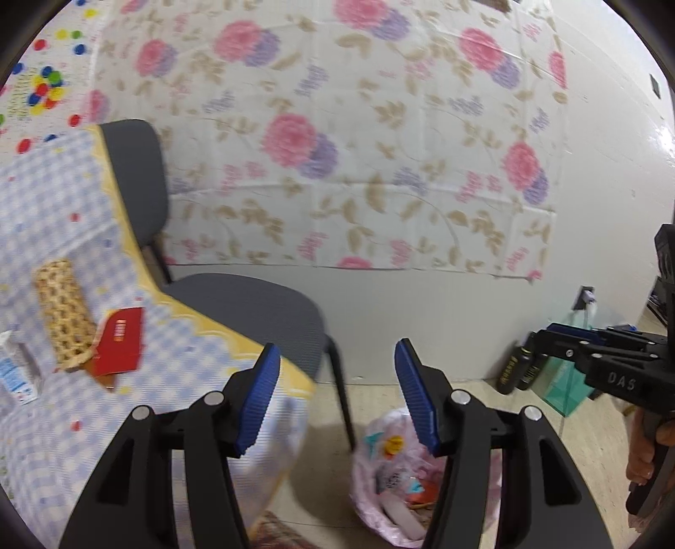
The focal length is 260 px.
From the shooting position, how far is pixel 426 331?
66.1 centimetres

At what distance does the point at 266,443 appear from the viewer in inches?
7.62

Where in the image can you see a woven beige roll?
(63, 313)

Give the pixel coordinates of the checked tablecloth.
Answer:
[51,203]

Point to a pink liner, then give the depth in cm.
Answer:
[363, 485], 29.6 cm

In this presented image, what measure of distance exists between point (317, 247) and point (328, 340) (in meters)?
0.282

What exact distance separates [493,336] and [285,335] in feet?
2.131

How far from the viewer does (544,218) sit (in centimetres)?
47.6

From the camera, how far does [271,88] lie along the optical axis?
39.2 cm

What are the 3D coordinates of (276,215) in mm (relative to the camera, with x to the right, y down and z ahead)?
(-128, -146, 528)

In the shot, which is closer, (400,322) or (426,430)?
(426,430)

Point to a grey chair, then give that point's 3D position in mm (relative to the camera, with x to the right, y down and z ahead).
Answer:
(236, 296), at (-148, 17, 364)

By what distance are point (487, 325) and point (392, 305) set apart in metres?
0.300

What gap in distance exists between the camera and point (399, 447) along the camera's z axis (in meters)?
0.386

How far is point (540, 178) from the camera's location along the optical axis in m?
0.431

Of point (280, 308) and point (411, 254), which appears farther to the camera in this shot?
point (411, 254)

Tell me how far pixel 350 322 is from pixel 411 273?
7.85 inches

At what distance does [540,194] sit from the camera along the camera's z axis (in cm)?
44.9

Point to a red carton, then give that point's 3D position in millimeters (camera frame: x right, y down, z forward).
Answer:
[120,340], at (-297, 77, 259)

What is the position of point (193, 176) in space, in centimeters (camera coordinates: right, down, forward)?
(-32.4, -24.4, 48.6)

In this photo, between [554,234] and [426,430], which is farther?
[554,234]

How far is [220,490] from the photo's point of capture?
42 millimetres

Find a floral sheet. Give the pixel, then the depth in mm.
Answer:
(338,127), 432 mm
